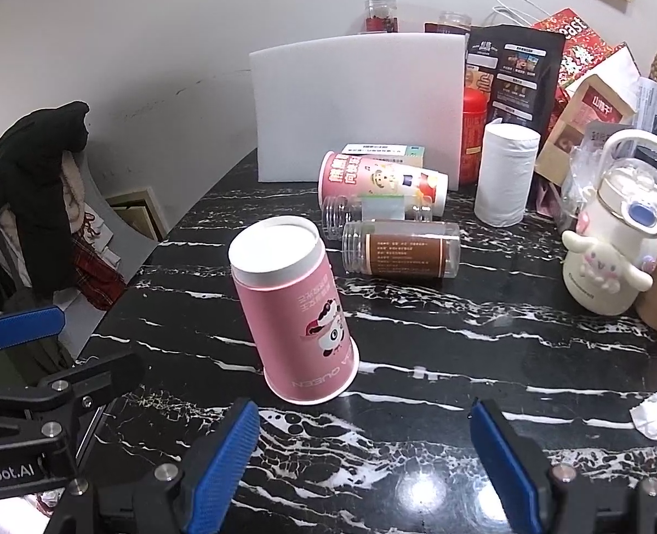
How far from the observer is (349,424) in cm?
25.2

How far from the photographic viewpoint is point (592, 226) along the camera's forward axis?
252 millimetres

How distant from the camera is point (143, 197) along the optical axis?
1029 mm

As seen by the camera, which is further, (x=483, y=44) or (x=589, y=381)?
(x=483, y=44)

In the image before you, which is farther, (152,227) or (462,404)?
(152,227)

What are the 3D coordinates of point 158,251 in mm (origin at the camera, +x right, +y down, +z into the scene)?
(-279, -32, 502)

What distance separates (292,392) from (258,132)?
1.569 feet

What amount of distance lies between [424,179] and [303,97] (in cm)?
25.5

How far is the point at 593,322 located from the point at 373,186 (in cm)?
31.5

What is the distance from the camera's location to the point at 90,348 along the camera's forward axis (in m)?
0.364

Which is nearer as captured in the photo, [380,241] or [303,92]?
[380,241]

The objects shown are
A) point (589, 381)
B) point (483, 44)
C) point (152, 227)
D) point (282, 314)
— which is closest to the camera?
point (282, 314)

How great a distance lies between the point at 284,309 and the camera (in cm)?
21.0

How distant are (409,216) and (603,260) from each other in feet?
0.728

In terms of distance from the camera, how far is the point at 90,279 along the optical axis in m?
0.813

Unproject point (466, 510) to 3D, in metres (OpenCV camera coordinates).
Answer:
(0.096, 0.173, 0.181)

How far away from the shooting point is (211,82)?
730 mm

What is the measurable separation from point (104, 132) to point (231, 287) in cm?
94.6

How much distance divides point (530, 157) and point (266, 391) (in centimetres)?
41.1

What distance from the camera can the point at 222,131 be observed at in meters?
0.815

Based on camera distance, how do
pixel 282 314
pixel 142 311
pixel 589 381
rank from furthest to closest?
pixel 142 311 → pixel 589 381 → pixel 282 314

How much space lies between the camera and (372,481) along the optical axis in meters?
0.213

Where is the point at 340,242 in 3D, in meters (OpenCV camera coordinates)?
(0.015, -0.032, 0.439)
